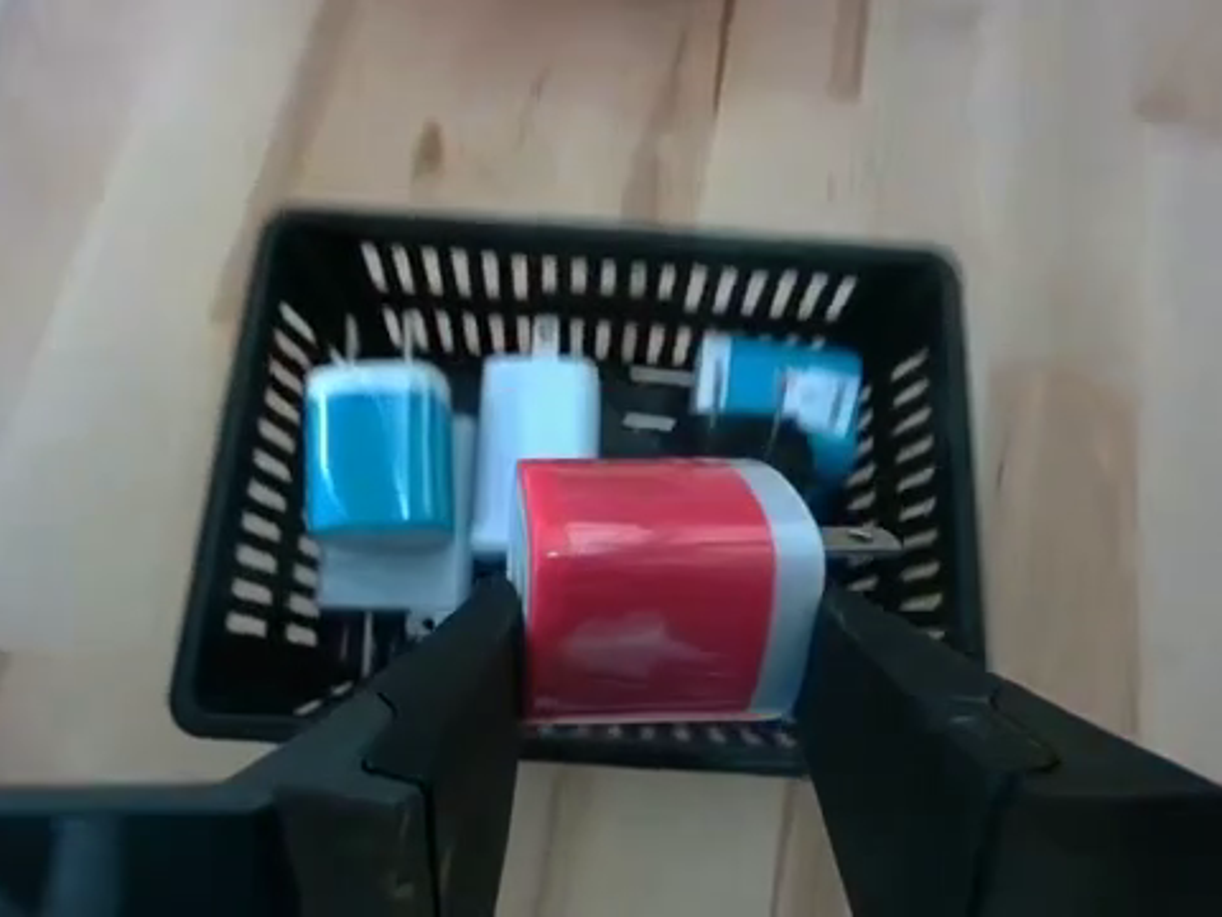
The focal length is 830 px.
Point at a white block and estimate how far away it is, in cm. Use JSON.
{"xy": [535, 419], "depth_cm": 18.3}
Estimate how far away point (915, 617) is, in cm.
17.6
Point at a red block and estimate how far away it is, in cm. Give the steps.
Pixel: (660, 592)
Edge pixels: (518, 590), (821, 590)
Apparent size = 821 - 518 = 303 px
Physical size ~ 3.5 cm
Depth = focal length * physical size / apparent size = 830 * 3.5 / 303 = 9.6 cm
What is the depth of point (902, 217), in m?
0.247
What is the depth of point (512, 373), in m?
0.186
